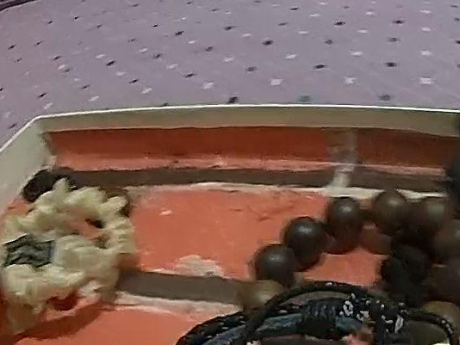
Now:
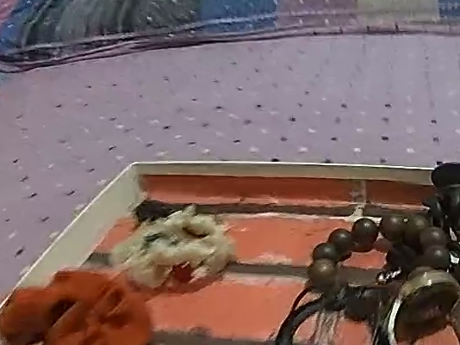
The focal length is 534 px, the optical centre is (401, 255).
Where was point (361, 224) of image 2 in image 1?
[340, 208]
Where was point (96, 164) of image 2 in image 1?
[20, 118]
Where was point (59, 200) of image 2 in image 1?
out of view
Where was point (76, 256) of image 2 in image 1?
out of view
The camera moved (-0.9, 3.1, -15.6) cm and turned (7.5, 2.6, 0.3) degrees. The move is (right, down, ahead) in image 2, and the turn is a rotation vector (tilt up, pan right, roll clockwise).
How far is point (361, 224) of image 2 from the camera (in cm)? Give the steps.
In image 1: (340, 208)
Lens distortion: small
With the camera's turn undone = (340, 208) rotated by (-7.5, -2.6, -0.3) degrees = (315, 278)
Parallax in y = 278 - 224 = 54 px
Pixels from centre = 278 - 255 = 23 px
Depth = (focal length * move down - pixels from centre * move ahead) / parallax = (534 * 3.1 - 23 * (-15.6)) / 54 = (1655.4 - (-358.8)) / 54 = 2014.2 / 54 = 37.3 cm
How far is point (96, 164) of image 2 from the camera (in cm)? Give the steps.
In image 1: (20, 118)
Lens distortion: too large to triangulate
Depth by eye ≈ 51.6 cm
